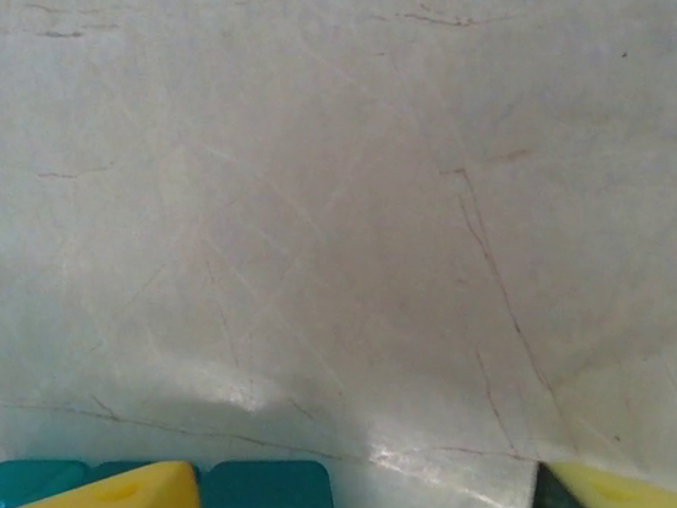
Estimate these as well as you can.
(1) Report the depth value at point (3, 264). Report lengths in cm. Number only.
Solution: 12.6
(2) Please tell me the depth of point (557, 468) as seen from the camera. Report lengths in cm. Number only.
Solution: 8.2
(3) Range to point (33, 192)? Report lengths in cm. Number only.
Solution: 12.1
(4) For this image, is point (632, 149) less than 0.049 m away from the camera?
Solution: no
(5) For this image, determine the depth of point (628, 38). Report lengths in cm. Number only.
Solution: 8.7
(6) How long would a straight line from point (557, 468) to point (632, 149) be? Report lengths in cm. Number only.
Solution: 5.1
